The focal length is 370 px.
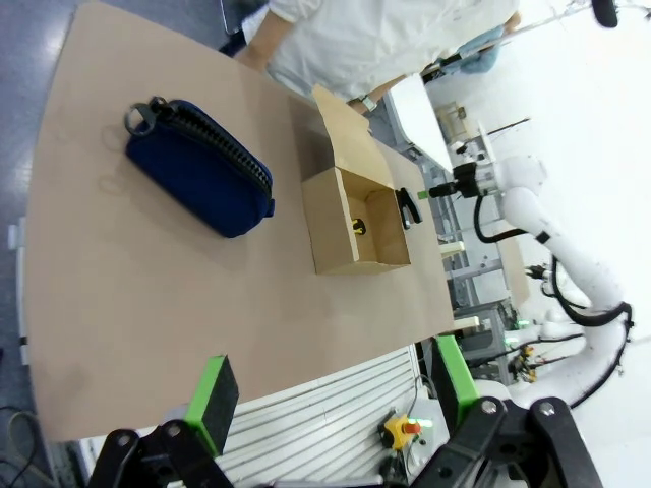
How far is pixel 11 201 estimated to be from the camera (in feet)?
2.95

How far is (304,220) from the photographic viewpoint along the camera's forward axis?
0.69 meters

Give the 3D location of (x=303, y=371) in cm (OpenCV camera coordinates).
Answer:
(-3.6, 19.9, 57.9)

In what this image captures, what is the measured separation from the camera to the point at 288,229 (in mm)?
640

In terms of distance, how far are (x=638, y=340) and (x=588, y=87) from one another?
2933 millimetres

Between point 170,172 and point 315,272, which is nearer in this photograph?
point 170,172

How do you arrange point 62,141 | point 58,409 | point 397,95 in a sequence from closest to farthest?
point 58,409
point 62,141
point 397,95

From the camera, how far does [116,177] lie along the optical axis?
400mm

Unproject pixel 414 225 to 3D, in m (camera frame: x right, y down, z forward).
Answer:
(0.275, -0.075, 1.123)

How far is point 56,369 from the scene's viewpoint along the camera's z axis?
28.8 centimetres

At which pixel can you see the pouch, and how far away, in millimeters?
(200, 165), 439 millimeters

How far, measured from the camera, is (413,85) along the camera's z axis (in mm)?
1624

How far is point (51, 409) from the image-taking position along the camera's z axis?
0.883 ft

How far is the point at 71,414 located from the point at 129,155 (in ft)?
1.04

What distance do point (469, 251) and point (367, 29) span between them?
3772 millimetres

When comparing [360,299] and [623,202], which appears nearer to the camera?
[360,299]

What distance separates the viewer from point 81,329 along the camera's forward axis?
0.32m

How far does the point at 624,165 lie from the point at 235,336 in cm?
442.1
